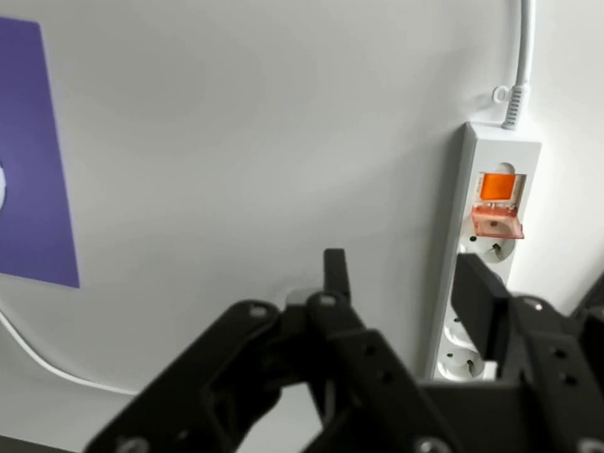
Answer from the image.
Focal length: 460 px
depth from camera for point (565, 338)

3.9 inches from the camera.

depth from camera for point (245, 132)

14.9 inches from the camera.

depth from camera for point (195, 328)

19.4 inches from the camera.

